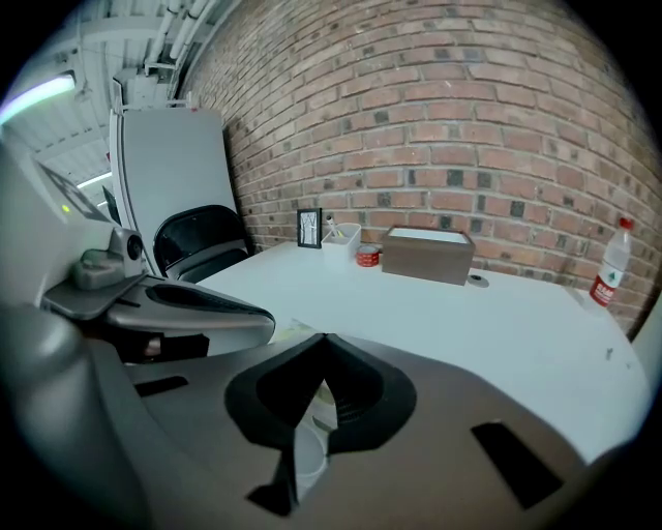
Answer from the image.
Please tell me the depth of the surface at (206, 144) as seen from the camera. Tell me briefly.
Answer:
Along the camera's viewing axis, the surface at (206, 144) is 533 mm out.
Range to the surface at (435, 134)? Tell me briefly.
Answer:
Seen from the camera, the surface at (435, 134) lies at a depth of 277 mm.
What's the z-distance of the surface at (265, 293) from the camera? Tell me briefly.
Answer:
The distance from the camera to the surface at (265, 293) is 364 mm.
